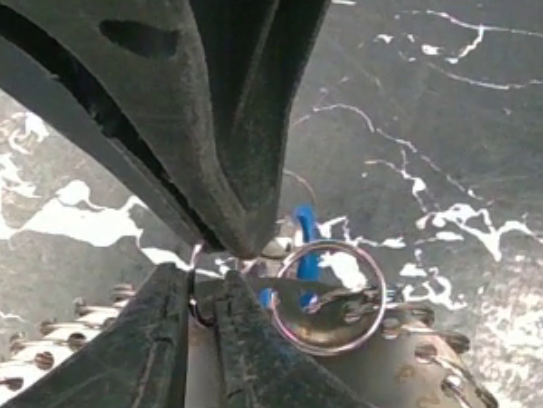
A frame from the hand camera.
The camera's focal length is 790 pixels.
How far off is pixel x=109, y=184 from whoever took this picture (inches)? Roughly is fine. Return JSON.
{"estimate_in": 9}

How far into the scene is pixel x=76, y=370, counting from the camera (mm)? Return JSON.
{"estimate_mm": 90}

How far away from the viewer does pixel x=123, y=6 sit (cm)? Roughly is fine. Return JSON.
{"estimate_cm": 7}

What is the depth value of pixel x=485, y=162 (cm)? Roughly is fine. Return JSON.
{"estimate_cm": 22}

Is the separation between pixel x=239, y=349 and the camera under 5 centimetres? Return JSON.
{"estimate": false}

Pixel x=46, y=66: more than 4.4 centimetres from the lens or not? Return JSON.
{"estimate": true}

